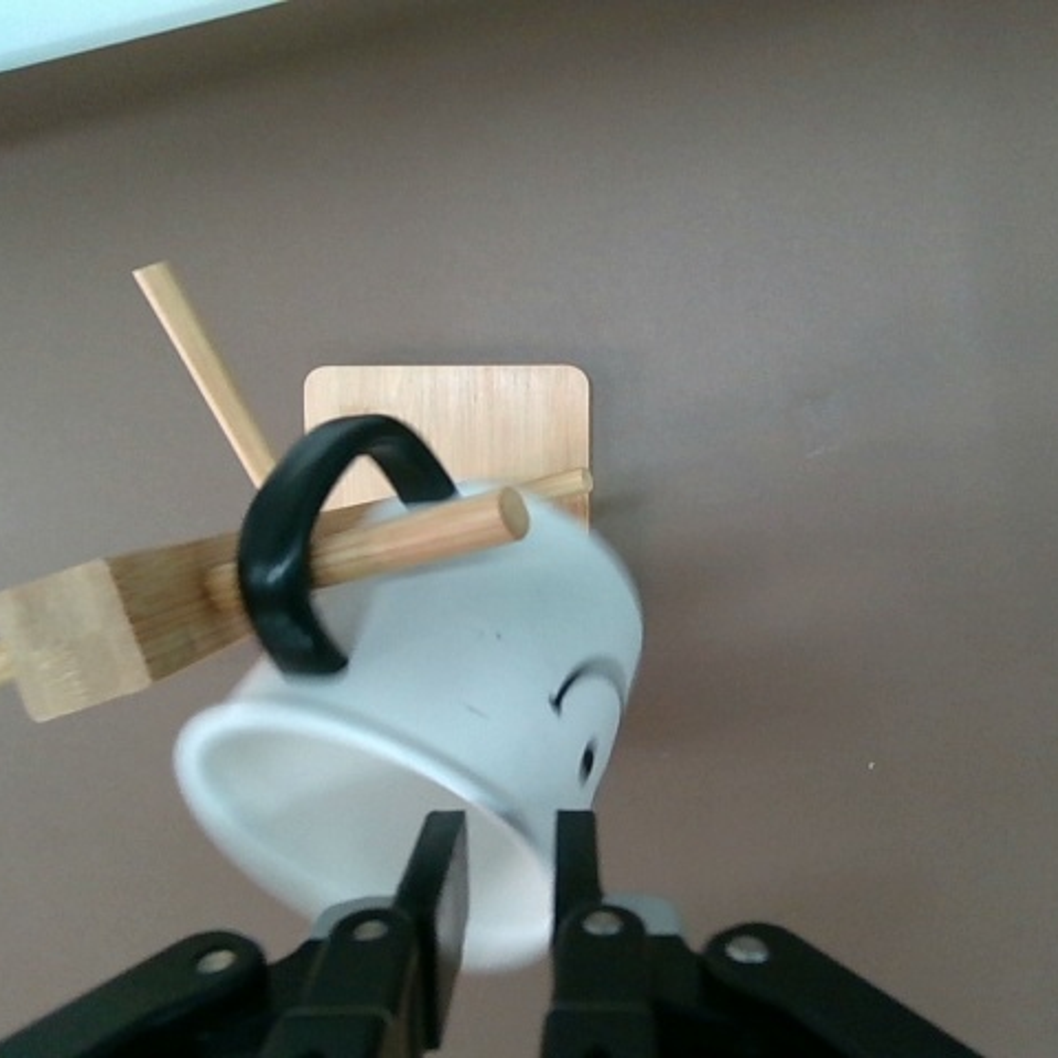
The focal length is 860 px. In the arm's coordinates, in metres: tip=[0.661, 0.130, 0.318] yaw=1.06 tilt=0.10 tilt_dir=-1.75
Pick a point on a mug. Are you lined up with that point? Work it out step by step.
Mug: at (446, 715)
Going straight down, the gripper lands at: (514, 852)
Offset right in the picture ~ -0.015 m
Offset up in the picture ~ 0.025 m
Picture right, in the arm's axes = (cos(yaw), sin(yaw)) = (cos(1.06), sin(1.06)) = (0.489, 0.872)
Picture up, in the arm's axes = (-sin(yaw), cos(yaw)) = (-0.872, 0.489)
Move = offset right * picture right + offset up * picture up = -0.015 * (0.489, 0.872) + 0.025 * (-0.872, 0.489) = (-0.029, -0.001) m
Target = tip + move = (0.661, 0.130) + (-0.029, -0.001) = (0.632, 0.129) m
Distance to move = sqrt((-0.029)**2 + (-0.001)**2) = 0.029 m
Lined up (within 0.02 m)? 0.029 >= 0.02, so no
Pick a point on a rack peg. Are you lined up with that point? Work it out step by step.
Rack peg: at (413, 536)
Going straight down, the gripper lands at: (514, 852)
Offset right in the picture ~ -0.017 m
Offset up in the picture ~ 0.064 m
Picture right, in the arm's axes = (cos(yaw), sin(yaw)) = (cos(1.06), sin(1.06)) = (0.489, 0.872)
Picture up, in the arm's axes = (-sin(yaw), cos(yaw)) = (-0.872, 0.489)
Move = offset right * picture right + offset up * picture up = -0.017 * (0.489, 0.872) + 0.064 * (-0.872, 0.489) = (-0.064, 0.016) m
Target = tip + move = (0.661, 0.130) + (-0.064, 0.016) = (0.597, 0.146) m
Distance to move = sqrt((-0.064)**2 + 0.016**2) = 0.066 m
Lined up (within 0.02 m)? 0.066 >= 0.02, so no
